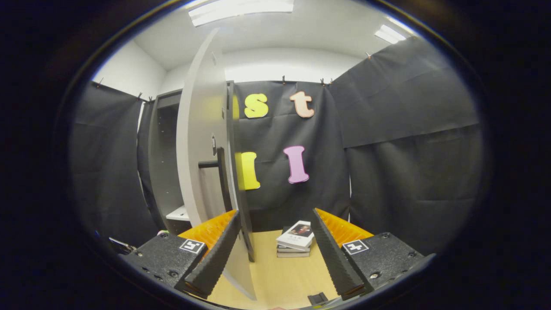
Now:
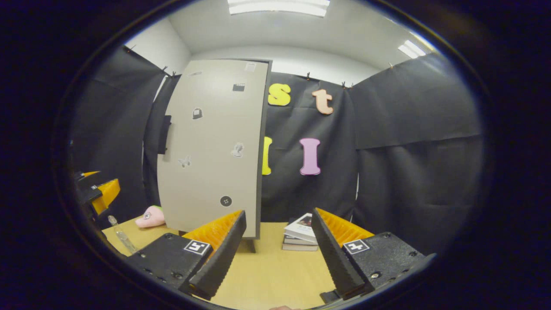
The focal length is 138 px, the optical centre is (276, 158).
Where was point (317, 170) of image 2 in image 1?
[305, 177]
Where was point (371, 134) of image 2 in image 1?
[356, 132]
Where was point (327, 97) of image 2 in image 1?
[307, 99]
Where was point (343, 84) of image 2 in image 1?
[322, 81]
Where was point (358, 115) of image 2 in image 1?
[341, 113]
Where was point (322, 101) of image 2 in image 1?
[301, 104]
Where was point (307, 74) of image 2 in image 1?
[283, 78]
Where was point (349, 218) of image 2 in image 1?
[346, 219]
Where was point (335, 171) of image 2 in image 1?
[324, 174]
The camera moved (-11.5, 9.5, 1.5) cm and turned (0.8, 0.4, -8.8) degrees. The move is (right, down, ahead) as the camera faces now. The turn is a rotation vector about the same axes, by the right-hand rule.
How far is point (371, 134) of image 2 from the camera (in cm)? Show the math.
In image 1: (356, 132)
Lens distortion: too large to triangulate
Depth by eye ~ 84.0 cm
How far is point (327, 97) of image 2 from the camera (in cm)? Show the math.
In image 1: (307, 99)
Lens distortion: too large to triangulate
Depth by eye ~ 102.9 cm
